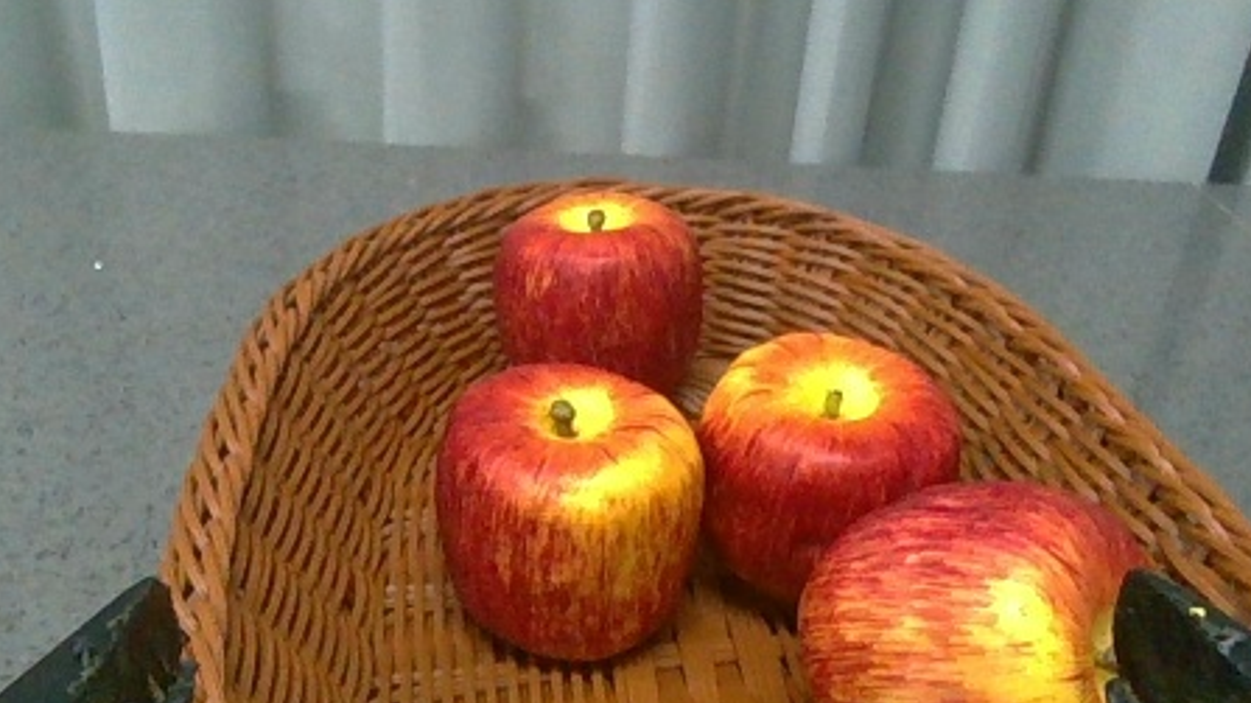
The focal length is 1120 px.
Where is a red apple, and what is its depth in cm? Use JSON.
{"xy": [566, 477], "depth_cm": 26.2}
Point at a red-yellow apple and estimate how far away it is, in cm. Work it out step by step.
Location: (821, 429)
Edges: (706, 526), (914, 364)
Apparent size = √((914 - 706)² + (526 - 364)²) = 264 px
True size ≈ 6.8 cm
Depth = focal length · true size / apparent size = 1120 · 6.8 / 264 = 28.8 cm
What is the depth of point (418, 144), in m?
0.674
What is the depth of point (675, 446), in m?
0.274
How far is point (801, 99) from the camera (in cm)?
65.5
